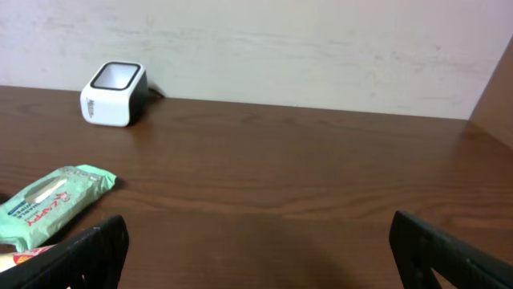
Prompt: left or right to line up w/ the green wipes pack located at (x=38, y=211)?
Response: Left.

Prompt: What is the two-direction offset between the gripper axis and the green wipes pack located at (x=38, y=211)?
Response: Left by 21.6 cm and down by 9.7 cm.

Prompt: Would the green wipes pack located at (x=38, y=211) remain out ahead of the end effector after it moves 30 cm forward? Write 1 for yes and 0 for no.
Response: 0

